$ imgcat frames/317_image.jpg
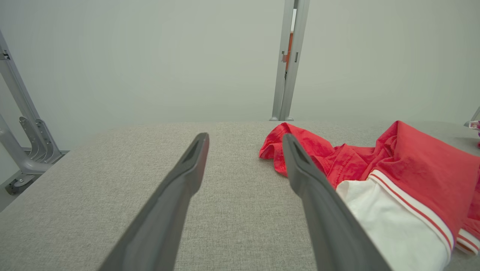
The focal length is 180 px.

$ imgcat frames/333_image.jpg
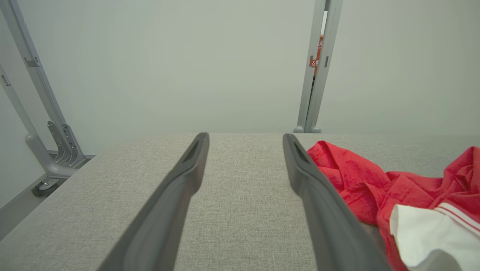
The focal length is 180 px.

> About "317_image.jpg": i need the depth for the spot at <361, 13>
approx. 23.5 inches
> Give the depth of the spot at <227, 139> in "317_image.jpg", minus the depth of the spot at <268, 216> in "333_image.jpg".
6.0 inches
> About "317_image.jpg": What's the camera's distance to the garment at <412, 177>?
approx. 7.8 inches
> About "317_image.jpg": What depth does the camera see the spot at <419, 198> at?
approx. 7.3 inches
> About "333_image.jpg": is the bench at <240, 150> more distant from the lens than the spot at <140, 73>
no
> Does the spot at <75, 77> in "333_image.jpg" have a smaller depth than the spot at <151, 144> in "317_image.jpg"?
no
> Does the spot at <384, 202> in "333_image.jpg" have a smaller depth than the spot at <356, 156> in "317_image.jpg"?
yes
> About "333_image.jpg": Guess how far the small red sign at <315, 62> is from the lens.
approx. 23.7 inches
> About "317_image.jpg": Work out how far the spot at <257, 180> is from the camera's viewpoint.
approx. 10.7 inches
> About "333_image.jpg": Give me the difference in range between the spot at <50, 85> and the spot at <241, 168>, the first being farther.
approx. 14.9 inches
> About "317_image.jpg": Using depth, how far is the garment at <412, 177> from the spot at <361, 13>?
approx. 25.0 inches
